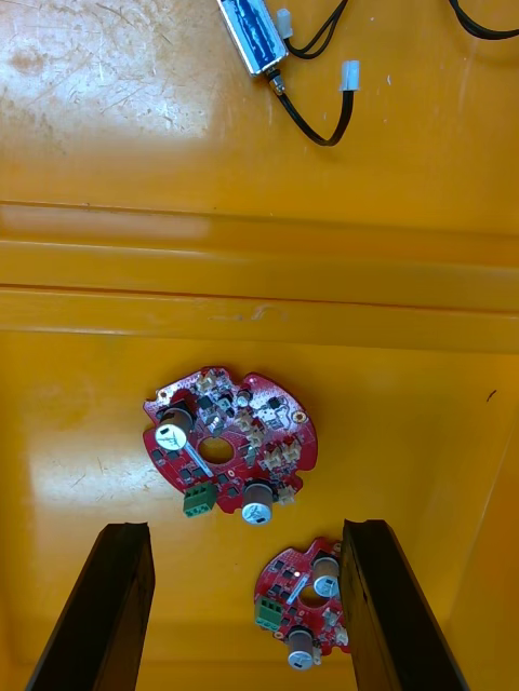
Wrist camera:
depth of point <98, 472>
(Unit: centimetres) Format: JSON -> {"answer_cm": 23.8}
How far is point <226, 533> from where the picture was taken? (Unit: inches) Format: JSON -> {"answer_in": 10.1}
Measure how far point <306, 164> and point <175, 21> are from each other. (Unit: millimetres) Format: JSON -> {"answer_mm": 76}
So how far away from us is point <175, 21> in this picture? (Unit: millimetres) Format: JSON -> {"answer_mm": 166}
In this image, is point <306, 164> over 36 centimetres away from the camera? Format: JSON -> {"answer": false}
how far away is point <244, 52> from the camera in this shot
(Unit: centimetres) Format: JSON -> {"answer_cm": 15.9}
